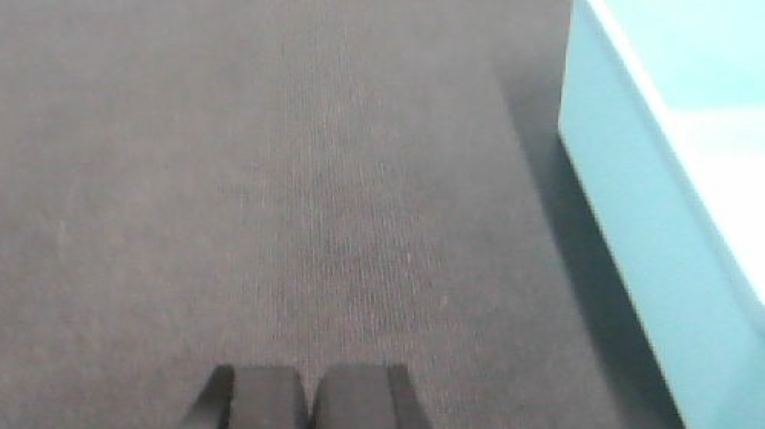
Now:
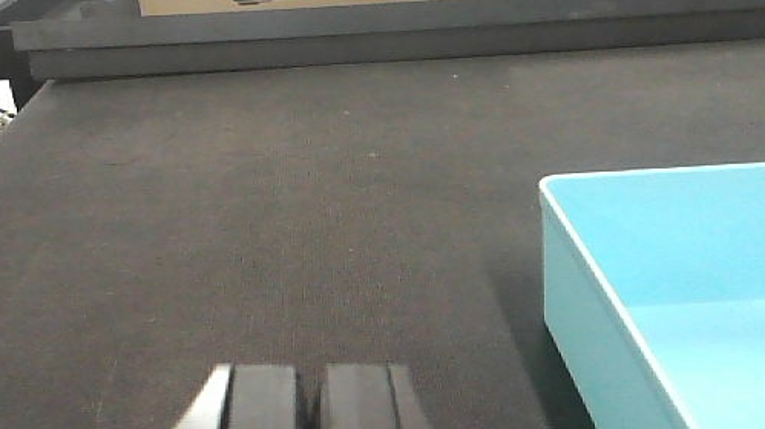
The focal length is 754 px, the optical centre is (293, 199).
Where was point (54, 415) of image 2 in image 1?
[12, 236]
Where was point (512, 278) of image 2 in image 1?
[524, 78]
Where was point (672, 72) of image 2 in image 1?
out of view
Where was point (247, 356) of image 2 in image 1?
[225, 169]
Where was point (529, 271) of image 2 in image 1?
[544, 71]
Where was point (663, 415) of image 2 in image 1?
[707, 254]
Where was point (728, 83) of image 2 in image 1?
out of view
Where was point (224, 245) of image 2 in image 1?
[197, 40]
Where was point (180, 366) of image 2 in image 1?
[150, 182]
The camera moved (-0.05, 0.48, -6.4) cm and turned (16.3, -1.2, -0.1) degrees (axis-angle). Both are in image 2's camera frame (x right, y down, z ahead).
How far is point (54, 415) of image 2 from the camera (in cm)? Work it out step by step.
In image 1: (12, 236)
Lens distortion: small
Corrected for the turn = (12, 236) rotated by (-16.3, 1.2, 0.1) degrees = (14, 459)
Disparity in y = 459 - 415 = 44 px
Pixels from centre = 459 - 199 = 260 px
Depth = (focal length * move down - pixels from centre * move ahead) / disparity = (754 * 0.48 - 260 * (-6.4)) / 44 = (361.92 - (-1664)) / 44 = 2025.92 / 44 = 46.0 cm
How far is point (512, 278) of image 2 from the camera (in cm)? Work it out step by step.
In image 1: (524, 78)
Lens distortion: small
Corrected for the turn = (524, 78) rotated by (-16.3, 1.2, 0.1) degrees = (540, 294)
Disparity in x = 540 - 512 = 28 px
Pixels from centre = 540 - 293 = 247 px
Depth = (focal length * move right - pixels from centre * move ahead) / disparity = (754 * (-0.05) - 247 * (-6.4)) / 28 = (-37.7 - (-1580.8)) / 28 = 1543.1 / 28 = 55.1 cm
